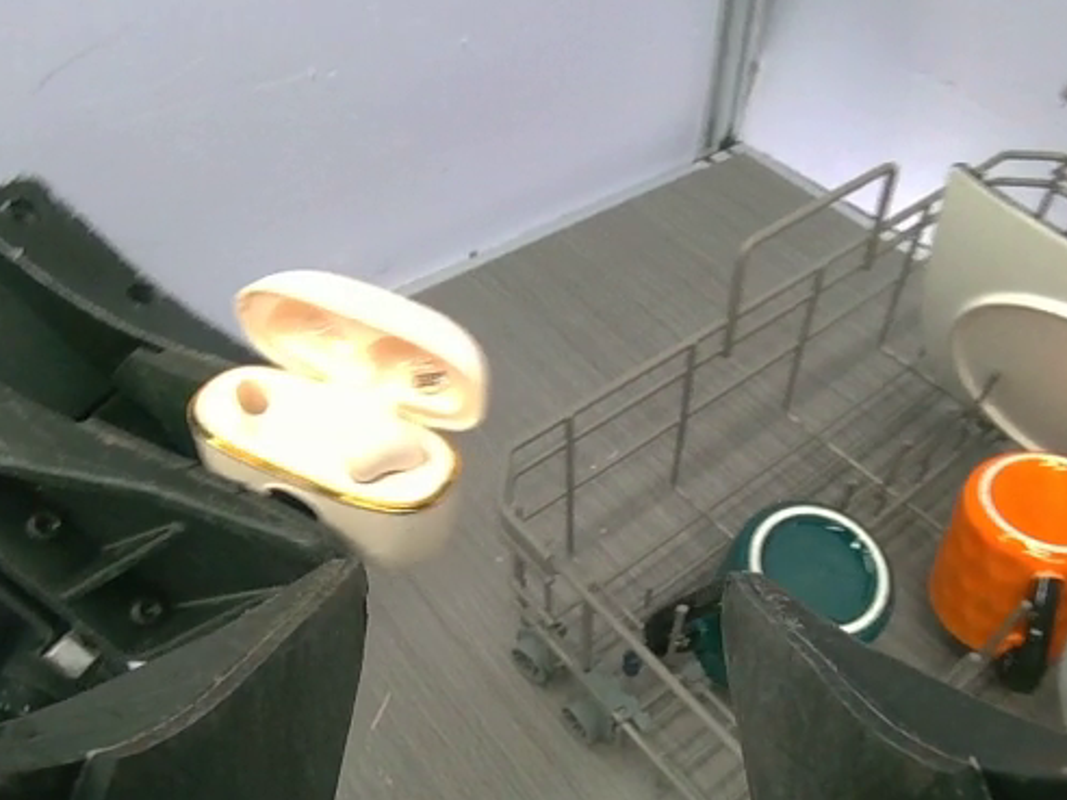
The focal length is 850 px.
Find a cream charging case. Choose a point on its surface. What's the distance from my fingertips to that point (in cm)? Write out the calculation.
Where the fingertips would meet: pixel (540, 593), depth ~ 14.9 cm
Cream charging case: pixel (332, 432), depth ~ 15.9 cm
Ahead = object depth - fingertip depth = 15.9 - 14.9 = 1.0 cm
Right of the fingertips ~ -3.9 cm
Down from the fingertips ~ -2.9 cm
Straight-line distance = sqrt(ahead**2 + right**2 + down**2) = sqrt(1.0**2 + (-3.9)**2 + (-2.9)**2) = 5.0 cm
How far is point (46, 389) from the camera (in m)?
0.20
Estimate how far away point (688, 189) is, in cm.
82.4
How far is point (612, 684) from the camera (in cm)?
42.5
